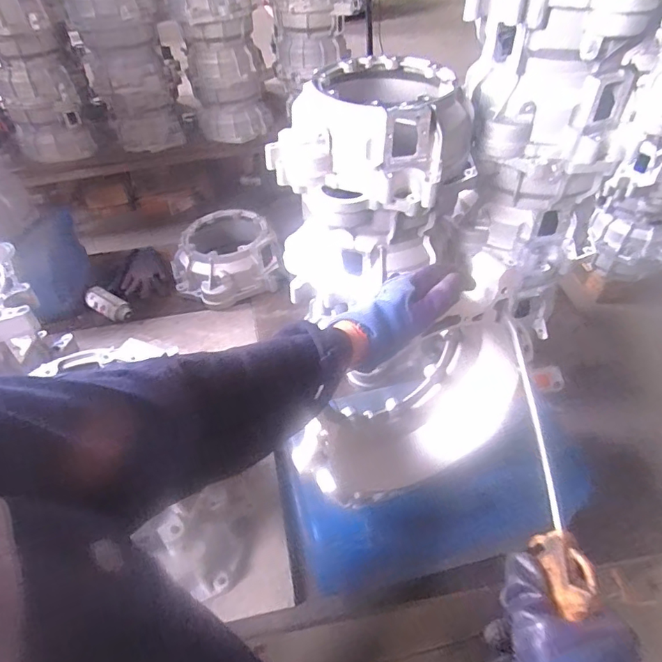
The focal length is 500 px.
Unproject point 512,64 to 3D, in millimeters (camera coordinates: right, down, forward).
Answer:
(301, -443, 830)

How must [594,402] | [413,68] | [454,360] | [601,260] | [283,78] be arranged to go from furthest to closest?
1. [283,78]
2. [601,260]
3. [594,402]
4. [413,68]
5. [454,360]

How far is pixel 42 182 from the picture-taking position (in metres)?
2.27

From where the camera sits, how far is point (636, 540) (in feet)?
2.98

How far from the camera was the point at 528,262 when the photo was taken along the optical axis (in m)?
1.05

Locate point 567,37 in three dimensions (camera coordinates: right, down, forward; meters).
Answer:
(0.358, -0.443, 0.757)

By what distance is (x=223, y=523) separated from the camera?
2.802 feet

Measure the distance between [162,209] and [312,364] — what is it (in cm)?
230.6

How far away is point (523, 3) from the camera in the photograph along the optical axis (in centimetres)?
72.3

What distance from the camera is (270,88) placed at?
2.08 meters

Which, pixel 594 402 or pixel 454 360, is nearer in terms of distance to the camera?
pixel 454 360

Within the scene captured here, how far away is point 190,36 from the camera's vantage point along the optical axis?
1.90m

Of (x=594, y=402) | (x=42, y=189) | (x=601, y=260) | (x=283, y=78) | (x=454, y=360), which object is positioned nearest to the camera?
(x=454, y=360)

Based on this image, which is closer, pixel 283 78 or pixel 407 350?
pixel 407 350

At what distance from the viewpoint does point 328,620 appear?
32.59 inches

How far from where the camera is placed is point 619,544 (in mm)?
911

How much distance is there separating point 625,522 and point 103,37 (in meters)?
2.24

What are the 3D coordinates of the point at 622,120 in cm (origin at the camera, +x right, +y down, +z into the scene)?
(50.0, -36.0, 85.9)

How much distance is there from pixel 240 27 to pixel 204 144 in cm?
51.6

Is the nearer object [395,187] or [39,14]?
[395,187]

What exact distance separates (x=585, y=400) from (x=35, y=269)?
1.31 meters

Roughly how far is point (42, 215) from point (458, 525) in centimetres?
124.7

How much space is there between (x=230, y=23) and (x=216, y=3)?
0.249 feet
